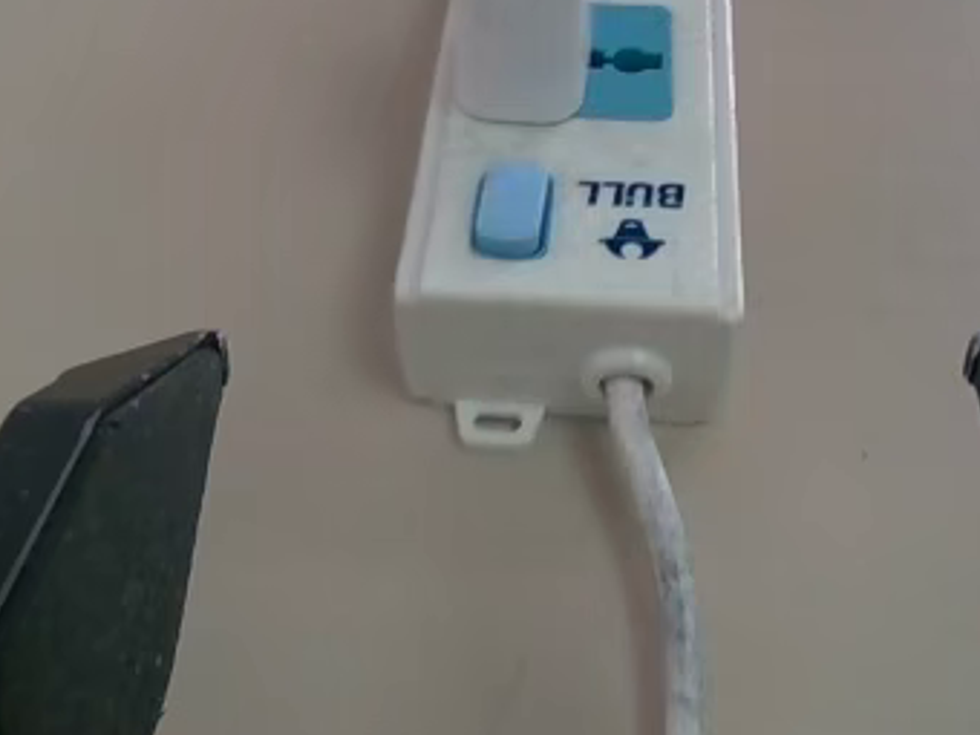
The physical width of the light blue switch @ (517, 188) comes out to 12mm.
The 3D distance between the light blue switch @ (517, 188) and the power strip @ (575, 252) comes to 14mm.
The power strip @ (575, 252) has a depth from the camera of 185mm.
